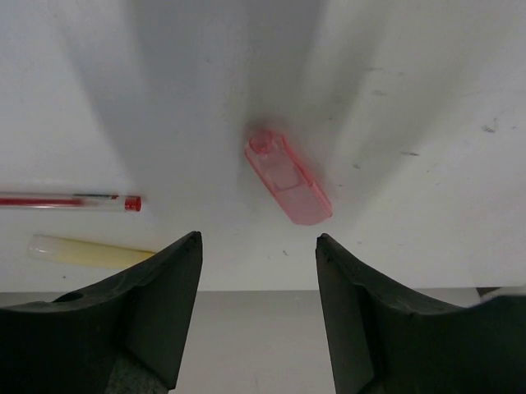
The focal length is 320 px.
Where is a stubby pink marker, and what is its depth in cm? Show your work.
Position in the image: (288, 177)
Endpoints: (268, 191), (304, 165)
Apparent size = √((304 - 268)² + (191 - 165)²) = 44 px
True size ≈ 2.4 cm
Distance = focal length × true size / apparent size = 320 × 2.4 / 44 = 17.5 cm
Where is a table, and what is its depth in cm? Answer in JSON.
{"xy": [411, 98], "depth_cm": 13.6}
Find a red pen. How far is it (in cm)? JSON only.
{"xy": [70, 201], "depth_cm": 18.8}
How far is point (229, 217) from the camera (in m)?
0.222
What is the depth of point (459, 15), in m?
0.105
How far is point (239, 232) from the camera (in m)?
0.246
